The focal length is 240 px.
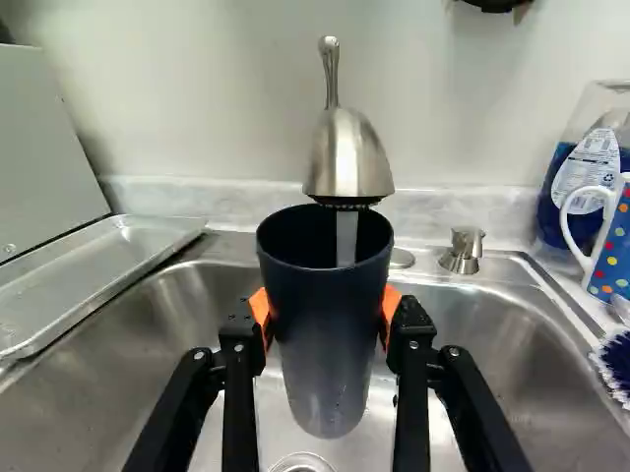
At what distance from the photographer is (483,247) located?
0.401 m

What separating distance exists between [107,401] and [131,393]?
3.0 centimetres

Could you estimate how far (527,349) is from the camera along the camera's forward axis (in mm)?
276

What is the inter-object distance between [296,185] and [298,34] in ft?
0.723

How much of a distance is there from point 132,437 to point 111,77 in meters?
0.598

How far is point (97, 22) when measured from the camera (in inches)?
14.81

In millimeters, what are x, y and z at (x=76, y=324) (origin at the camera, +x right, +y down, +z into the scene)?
(-286, 92, 265)

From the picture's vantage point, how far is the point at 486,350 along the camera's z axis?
315mm

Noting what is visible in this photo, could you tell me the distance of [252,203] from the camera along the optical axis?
46.0 cm

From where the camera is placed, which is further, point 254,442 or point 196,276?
point 196,276

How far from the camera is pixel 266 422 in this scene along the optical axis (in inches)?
13.97

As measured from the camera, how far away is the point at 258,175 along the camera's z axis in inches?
17.94

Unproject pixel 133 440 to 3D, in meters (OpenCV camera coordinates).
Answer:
(-0.265, 0.271, 0.317)

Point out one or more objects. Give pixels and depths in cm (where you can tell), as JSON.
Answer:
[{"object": "white label", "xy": [592, 173], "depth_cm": 28.4}, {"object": "tall dark blue-grey cup", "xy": [327, 335]}]

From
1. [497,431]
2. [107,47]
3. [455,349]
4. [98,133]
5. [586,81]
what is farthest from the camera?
[98,133]

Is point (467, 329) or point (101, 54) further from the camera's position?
point (101, 54)

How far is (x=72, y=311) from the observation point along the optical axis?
253mm

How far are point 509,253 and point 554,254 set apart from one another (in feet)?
0.180
